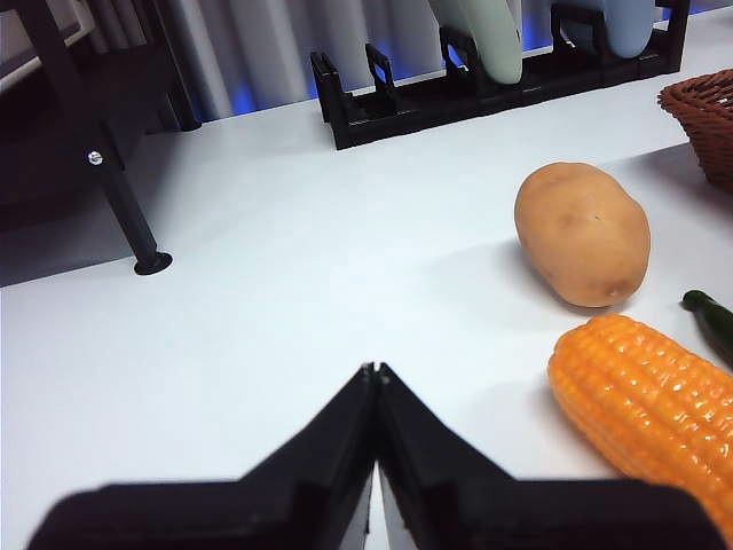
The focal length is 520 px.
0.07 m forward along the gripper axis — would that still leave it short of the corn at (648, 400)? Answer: No
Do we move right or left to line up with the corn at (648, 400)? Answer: Right
